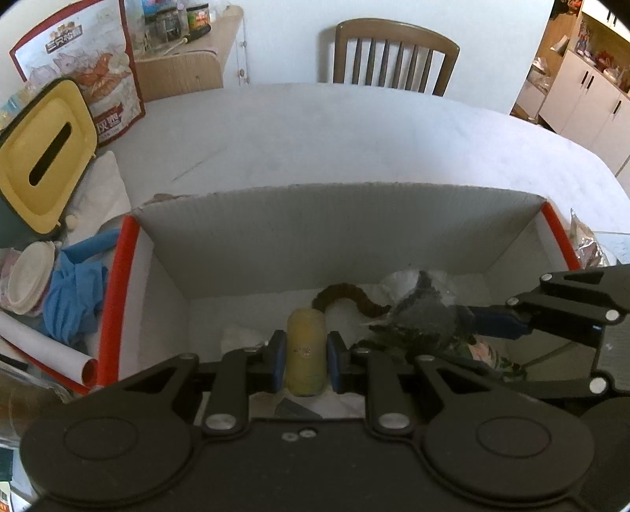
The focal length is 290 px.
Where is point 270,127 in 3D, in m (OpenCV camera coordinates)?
(-0.051, -0.182, 0.349)

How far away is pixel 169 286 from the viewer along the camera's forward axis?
0.605ft

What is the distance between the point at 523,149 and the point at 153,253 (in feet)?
1.842

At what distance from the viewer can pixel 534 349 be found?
0.176 metres

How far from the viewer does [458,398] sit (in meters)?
0.063

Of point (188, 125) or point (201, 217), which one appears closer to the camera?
point (201, 217)

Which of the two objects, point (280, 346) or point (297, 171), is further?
point (297, 171)

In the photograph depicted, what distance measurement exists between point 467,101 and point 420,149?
110.8cm

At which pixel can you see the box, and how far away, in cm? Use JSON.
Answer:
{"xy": [354, 221], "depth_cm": 17.2}

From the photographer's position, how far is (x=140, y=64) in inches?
13.19

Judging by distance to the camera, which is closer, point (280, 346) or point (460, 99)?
point (280, 346)

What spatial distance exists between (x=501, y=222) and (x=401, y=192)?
3.65 inches

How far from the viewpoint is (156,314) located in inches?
6.14

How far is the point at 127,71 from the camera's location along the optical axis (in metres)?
0.284

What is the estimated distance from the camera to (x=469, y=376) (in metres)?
0.078

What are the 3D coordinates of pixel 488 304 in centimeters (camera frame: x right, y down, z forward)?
(16.5, 3.4, 23.4)

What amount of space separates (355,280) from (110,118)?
401 millimetres

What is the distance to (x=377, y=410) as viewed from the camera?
63 mm
